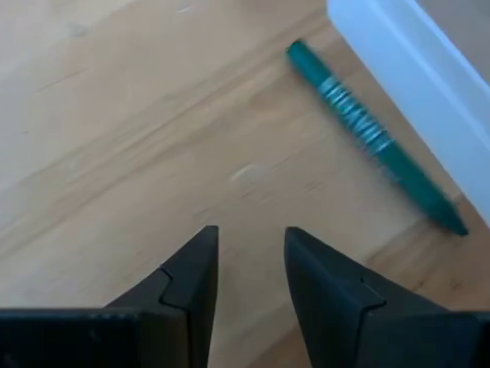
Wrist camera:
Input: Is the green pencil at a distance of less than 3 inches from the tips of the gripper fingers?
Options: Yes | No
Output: Yes
